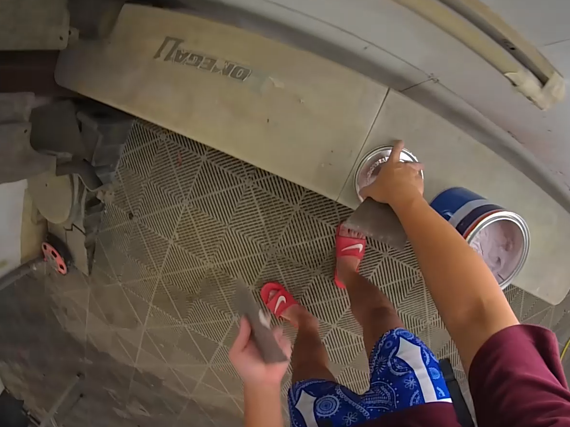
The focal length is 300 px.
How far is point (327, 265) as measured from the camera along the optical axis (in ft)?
3.746

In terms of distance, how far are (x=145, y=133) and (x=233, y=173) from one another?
1.409 feet

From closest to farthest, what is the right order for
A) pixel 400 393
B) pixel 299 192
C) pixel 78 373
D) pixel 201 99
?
pixel 400 393 < pixel 201 99 < pixel 299 192 < pixel 78 373

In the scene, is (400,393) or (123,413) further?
(123,413)

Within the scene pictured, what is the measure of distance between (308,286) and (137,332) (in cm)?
105.9

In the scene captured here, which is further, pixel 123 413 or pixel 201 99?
pixel 123 413

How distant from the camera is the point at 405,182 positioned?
45.1cm

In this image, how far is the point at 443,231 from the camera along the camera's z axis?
34.7cm

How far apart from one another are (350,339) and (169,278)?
2.861ft

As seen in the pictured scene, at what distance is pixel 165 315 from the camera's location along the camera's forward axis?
1.350 meters

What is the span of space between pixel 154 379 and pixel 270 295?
3.888 feet

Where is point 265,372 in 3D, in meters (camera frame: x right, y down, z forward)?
(-0.032, 0.250, 0.416)

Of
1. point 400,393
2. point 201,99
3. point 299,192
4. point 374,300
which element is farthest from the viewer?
point 299,192

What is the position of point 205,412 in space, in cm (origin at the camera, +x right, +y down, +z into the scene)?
(-53.8, 134.2, 160.4)

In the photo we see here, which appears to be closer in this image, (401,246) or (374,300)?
(401,246)

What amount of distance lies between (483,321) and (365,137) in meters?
0.434

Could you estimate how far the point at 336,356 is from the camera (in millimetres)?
1263

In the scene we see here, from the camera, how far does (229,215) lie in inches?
45.18

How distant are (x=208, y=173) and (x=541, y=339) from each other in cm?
110.1

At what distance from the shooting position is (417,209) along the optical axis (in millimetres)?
388

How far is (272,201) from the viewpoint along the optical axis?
1.103 m

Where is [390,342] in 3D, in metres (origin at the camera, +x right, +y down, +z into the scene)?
(0.222, 0.276, 0.556)

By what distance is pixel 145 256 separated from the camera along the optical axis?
126.8 centimetres
